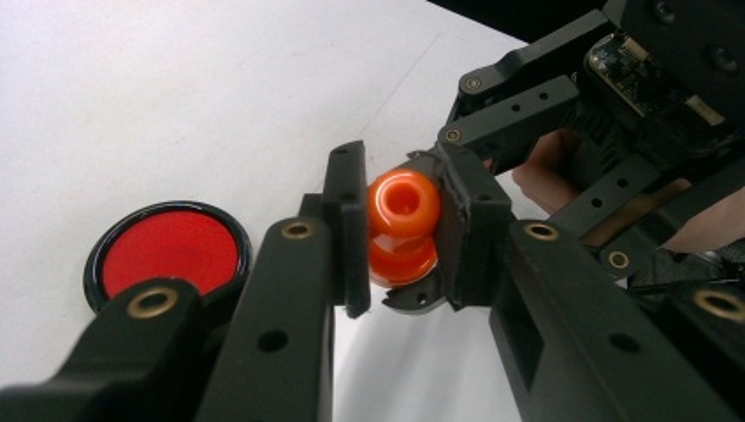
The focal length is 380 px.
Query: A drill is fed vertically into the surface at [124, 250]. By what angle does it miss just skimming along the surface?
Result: around 88°
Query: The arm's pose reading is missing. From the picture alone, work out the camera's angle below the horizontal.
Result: around 51°
